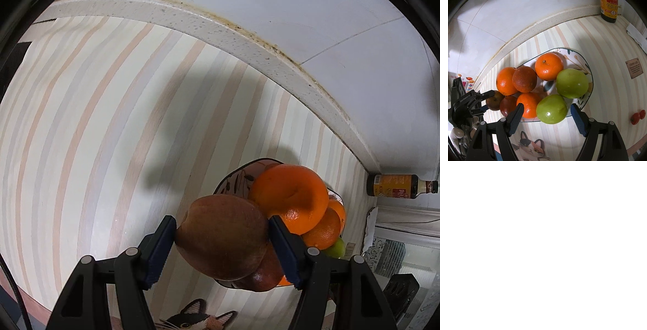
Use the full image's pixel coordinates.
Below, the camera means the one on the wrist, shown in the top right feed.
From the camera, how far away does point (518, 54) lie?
0.26 metres

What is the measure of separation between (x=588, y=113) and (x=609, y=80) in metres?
0.09

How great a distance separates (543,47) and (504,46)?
7.03 inches

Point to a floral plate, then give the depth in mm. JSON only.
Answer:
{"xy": [587, 69], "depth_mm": 135}

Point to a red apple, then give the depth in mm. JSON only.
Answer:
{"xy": [507, 105], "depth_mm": 166}

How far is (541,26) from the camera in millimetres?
209

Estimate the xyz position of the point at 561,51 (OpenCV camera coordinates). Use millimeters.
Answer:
(35, -76, 165)

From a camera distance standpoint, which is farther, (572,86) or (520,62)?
(520,62)

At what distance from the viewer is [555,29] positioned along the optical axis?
0.21 m

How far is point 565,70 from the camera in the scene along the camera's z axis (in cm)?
12.4

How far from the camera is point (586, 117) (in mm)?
75

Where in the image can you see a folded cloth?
(637, 36)

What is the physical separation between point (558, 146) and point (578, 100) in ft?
0.47

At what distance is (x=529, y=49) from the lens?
243 mm

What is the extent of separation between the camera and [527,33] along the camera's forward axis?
227 mm

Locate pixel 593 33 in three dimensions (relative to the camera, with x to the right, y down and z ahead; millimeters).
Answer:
(134, -148, 156)

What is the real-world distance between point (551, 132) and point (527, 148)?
13.5 cm

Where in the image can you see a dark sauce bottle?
[609,11]

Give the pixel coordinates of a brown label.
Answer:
(633, 68)

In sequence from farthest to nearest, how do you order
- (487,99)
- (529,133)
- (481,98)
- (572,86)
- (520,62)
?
(520,62) > (529,133) > (487,99) > (481,98) > (572,86)

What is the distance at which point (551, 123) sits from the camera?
4.63 inches

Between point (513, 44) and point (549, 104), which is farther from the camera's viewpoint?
point (513, 44)
